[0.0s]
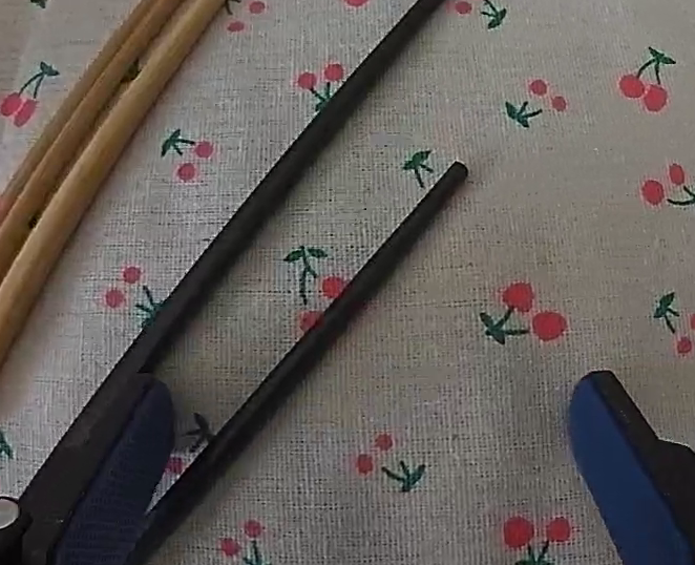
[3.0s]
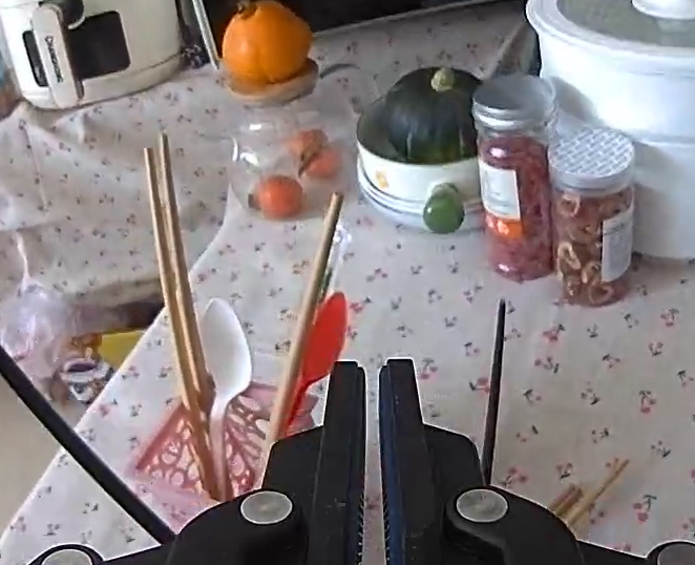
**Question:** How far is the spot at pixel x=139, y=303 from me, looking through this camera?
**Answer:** 82.8 cm.

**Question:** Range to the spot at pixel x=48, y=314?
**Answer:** 74.9 cm.

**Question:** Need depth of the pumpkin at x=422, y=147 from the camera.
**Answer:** 52.3 cm.

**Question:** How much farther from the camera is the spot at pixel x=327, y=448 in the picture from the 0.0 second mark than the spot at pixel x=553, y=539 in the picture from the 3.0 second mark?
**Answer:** 4.5 cm.

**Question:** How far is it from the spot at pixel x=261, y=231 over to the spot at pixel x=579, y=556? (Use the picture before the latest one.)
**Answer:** 9.1 cm.

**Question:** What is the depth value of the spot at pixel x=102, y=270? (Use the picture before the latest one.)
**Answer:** 13.0 cm.

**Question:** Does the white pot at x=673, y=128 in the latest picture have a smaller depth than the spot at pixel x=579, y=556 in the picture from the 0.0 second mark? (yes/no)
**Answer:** No.

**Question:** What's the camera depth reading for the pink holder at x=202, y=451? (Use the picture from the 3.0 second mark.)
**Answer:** 33.9 cm.

